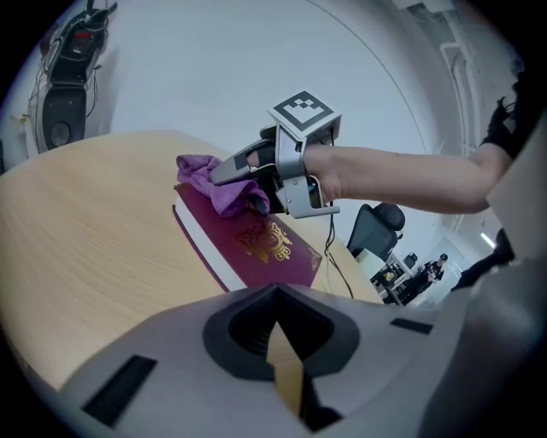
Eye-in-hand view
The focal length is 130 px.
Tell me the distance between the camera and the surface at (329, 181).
Roughly 14.7 centimetres.
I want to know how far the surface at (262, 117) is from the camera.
Roughly 70.0 centimetres.
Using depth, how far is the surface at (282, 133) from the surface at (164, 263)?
Roughly 19.3 centimetres.
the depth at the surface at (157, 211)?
Roughly 15.9 centimetres.
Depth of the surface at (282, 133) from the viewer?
Roughly 12.5 centimetres.
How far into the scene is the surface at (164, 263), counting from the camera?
Roughly 11.5 centimetres.
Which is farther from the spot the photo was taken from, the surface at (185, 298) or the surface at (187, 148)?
The surface at (187, 148).
